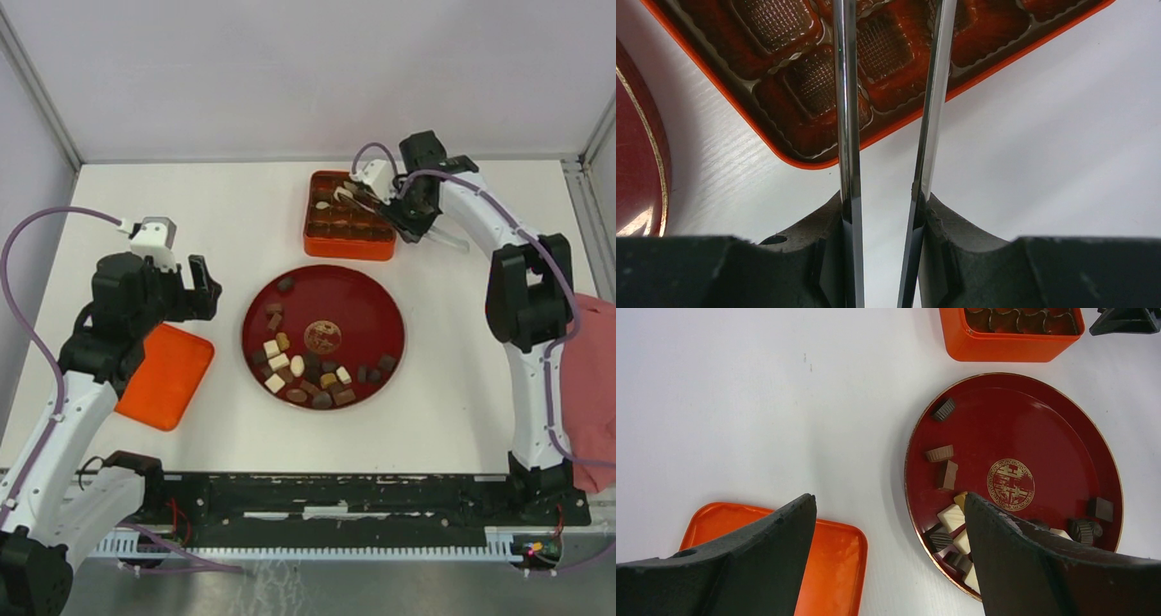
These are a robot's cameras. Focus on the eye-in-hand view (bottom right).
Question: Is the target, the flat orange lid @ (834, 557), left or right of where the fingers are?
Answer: left

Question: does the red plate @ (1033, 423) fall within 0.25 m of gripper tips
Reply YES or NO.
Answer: NO

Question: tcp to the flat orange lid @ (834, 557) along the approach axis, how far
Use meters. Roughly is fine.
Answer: 0.03 m

